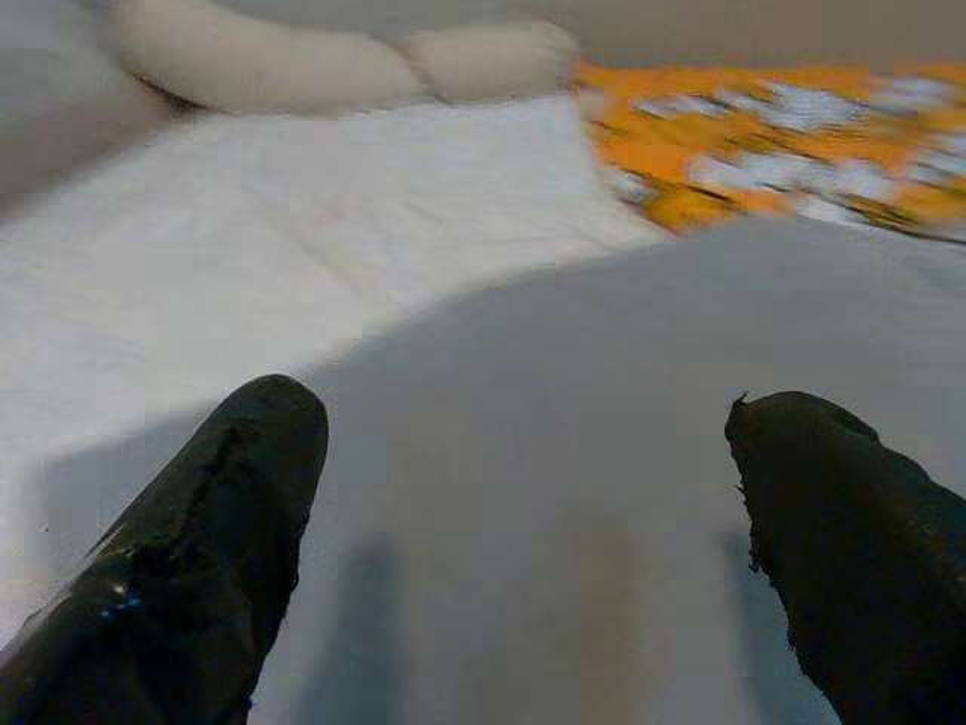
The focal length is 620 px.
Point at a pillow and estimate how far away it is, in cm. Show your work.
Location: (222, 59)
Endpoints: (104, 31), (413, 99)
Span in pixels = sqrt((413 - 104)**2 + (99 - 31)**2) = 316 px
Real span ~ 49.2 cm
Distance from the camera = focal length * real span / span in pixels = 620 * 49.2 / 316 = 96.5 cm
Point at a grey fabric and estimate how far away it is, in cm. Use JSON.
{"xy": [524, 550], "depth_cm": 13.4}
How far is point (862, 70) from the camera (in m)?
0.966
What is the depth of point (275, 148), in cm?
87.5
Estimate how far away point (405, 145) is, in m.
0.849
